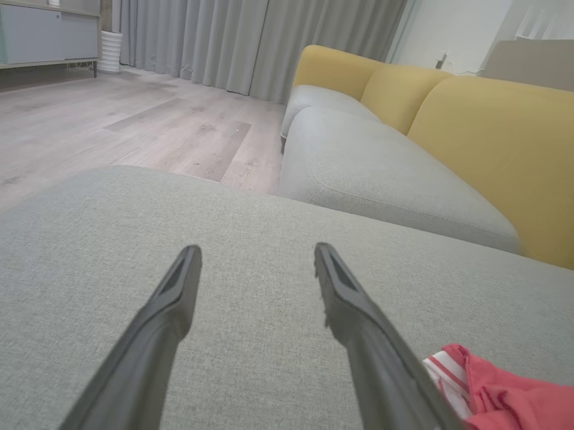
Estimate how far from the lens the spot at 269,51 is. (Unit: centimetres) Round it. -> approx. 345 cm
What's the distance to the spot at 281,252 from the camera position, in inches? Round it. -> approx. 13 in
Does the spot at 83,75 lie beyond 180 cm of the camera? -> yes
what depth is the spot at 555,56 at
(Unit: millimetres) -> approx. 1254 mm
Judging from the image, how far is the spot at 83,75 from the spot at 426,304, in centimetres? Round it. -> approx. 325 cm
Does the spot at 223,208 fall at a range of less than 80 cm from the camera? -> yes
